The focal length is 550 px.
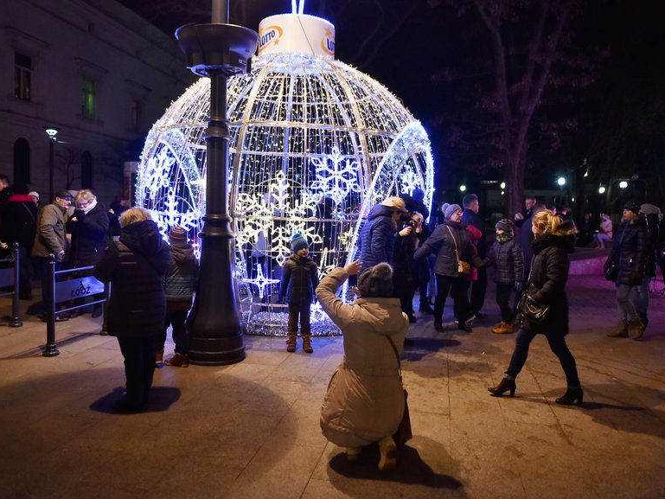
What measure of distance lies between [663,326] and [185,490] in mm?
7250

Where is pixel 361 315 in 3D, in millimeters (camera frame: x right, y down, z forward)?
(180, 404, 3362)

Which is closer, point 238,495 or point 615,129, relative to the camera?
point 238,495

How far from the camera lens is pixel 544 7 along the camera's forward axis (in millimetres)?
16364

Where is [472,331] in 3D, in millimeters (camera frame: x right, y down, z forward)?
(1872, 1099, 7330)

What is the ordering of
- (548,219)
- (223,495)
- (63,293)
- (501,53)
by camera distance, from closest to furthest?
1. (223,495)
2. (548,219)
3. (63,293)
4. (501,53)

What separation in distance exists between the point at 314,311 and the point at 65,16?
797 inches

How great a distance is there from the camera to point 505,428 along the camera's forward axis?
13.5 ft

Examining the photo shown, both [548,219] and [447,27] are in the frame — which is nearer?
[548,219]

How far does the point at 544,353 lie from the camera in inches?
247

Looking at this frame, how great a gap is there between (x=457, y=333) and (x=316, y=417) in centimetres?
345

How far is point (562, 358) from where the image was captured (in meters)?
4.62

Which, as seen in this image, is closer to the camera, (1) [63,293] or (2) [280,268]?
(1) [63,293]

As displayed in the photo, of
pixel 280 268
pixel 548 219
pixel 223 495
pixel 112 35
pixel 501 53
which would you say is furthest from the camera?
pixel 112 35

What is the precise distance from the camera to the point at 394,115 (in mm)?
7213

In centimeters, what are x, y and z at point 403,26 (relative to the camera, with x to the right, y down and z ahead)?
(267, -840, 2061)

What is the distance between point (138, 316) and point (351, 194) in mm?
3376

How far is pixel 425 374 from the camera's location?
5393mm

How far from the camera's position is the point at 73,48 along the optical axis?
22108 millimetres

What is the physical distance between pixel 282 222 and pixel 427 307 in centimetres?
310

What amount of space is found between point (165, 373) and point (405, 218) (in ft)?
11.6

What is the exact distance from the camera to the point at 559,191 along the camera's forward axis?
1467 inches

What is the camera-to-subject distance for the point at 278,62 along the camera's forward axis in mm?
6807
